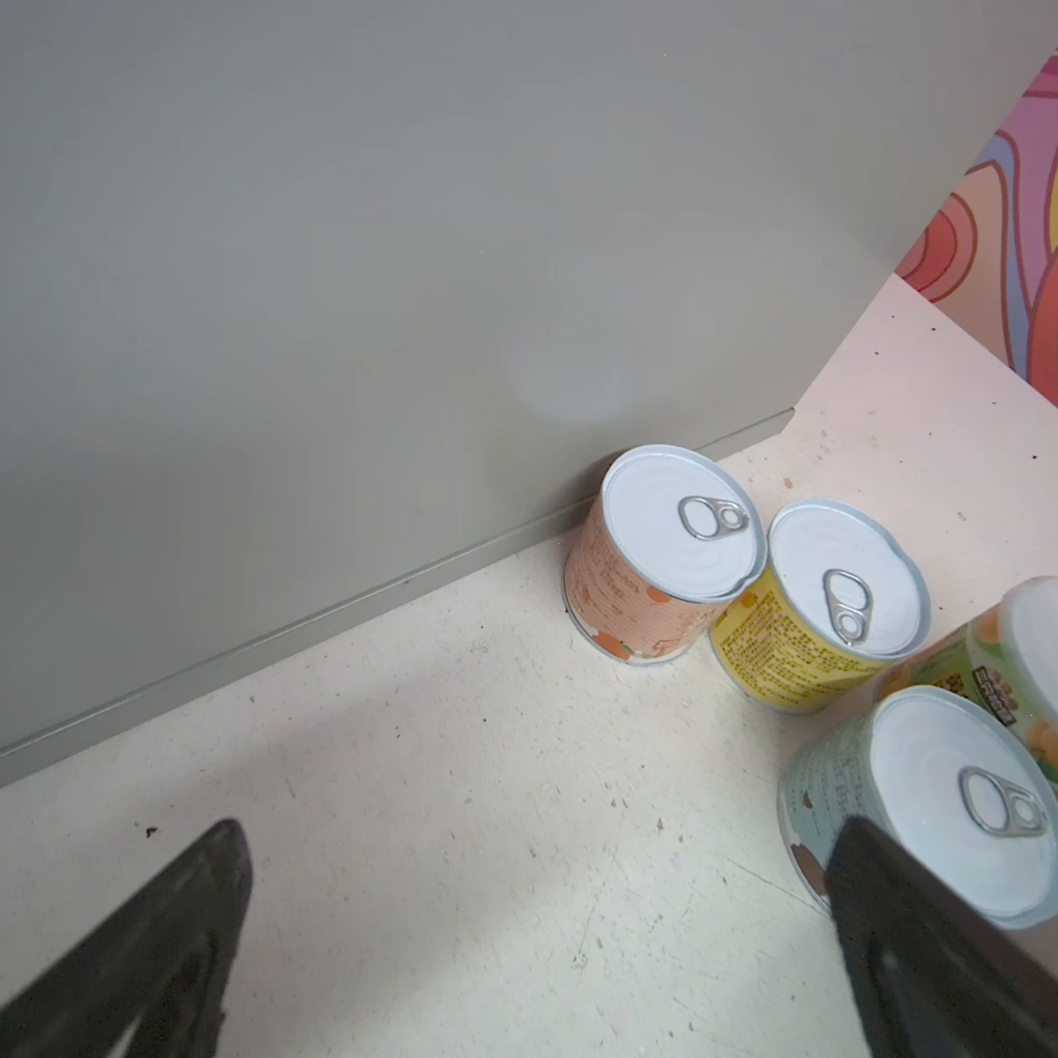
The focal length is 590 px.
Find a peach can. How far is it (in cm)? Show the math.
Position in the image: (670, 548)
Opposite edges: (579, 629), (729, 475)
Size in the image = √((729 − 579)² + (629 − 475)²) = 215 px
True size ≈ 9.6 cm
Depth = focal length × true size ÷ size in the image = 590 × 9.6 ÷ 215 = 26.3 cm
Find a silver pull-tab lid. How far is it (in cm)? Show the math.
Position in the image: (1023, 813)
Opposite edges: (958, 788), (1046, 829)
Size in the image = √((1046 − 958)² + (829 − 788)²) = 97 px
True size ≈ 3.4 cm
Depth = focal length × true size ÷ size in the image = 590 × 3.4 ÷ 97 = 20.7 cm
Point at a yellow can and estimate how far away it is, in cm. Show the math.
Position in the image: (835, 611)
Opposite edges: (776, 707), (879, 525)
Size in the image = √((879 − 776)² + (707 − 525)²) = 209 px
True size ≈ 9.3 cm
Depth = focal length × true size ÷ size in the image = 590 × 9.3 ÷ 209 = 26.3 cm
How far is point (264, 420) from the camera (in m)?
0.150
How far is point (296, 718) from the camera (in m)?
0.231
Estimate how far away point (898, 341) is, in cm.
50.3
